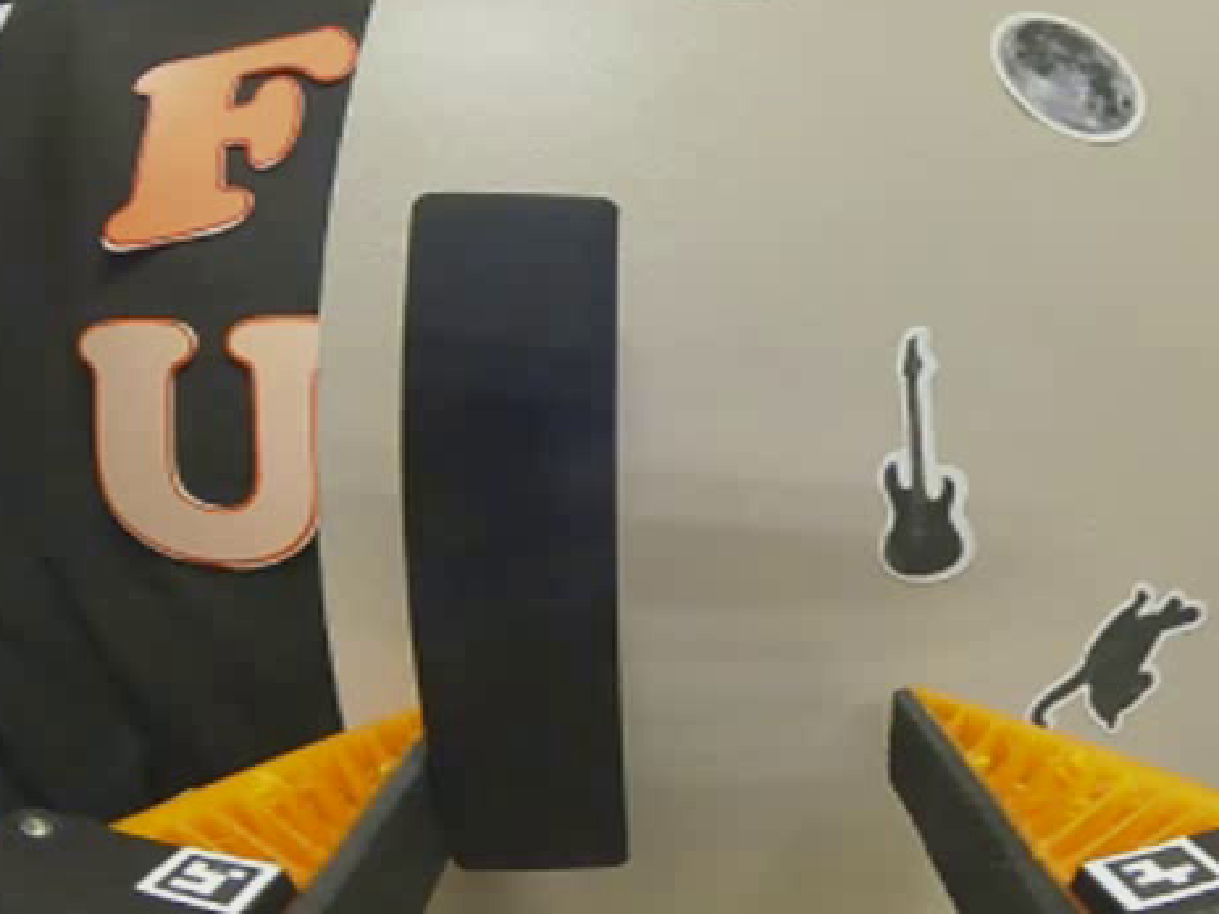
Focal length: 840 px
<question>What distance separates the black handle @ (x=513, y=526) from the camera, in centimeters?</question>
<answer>About 12 cm</answer>
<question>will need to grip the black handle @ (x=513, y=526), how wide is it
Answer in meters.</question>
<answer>About 0.03 m</answer>
